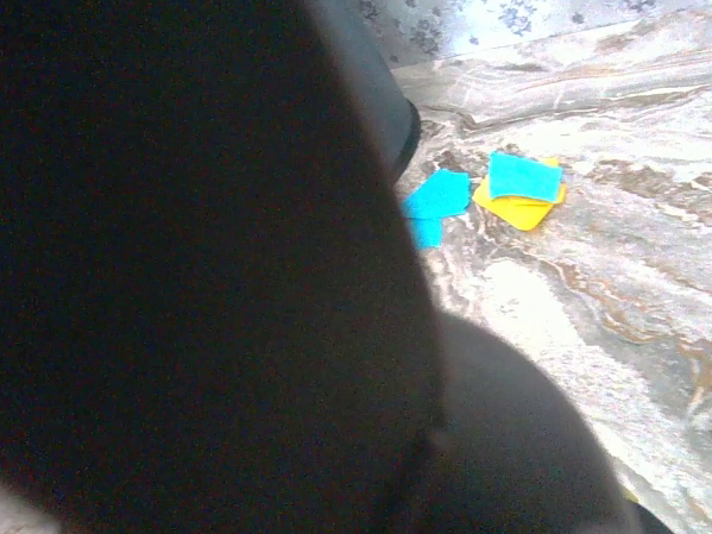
the depth at the surface at (587, 252)? No need to be exact. Reply in plain English.
336 mm.
Which has more distance from the camera: the surface at (487, 327) or the surface at (612, 70)? Reply in plain English.
That's the surface at (612, 70).
The surface at (537, 133) — depth? No need to be exact. Reply in plain English.
Close to 428 mm.
how far away is the surface at (504, 126) from the camera in this shot
No need to be exact. Reply in plain English.
It's 456 mm away.
How far do you reckon the surface at (672, 4) is from the surface at (487, 327)? No need to be exact. Reply in plain English.
Around 358 mm.
